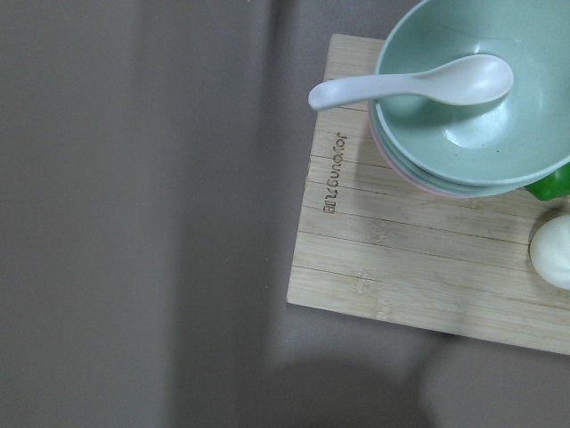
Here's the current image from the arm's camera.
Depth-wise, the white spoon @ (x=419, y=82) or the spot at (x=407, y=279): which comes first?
white spoon @ (x=419, y=82)

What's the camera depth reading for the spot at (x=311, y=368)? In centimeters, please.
37.3

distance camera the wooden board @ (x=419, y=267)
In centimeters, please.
35.5

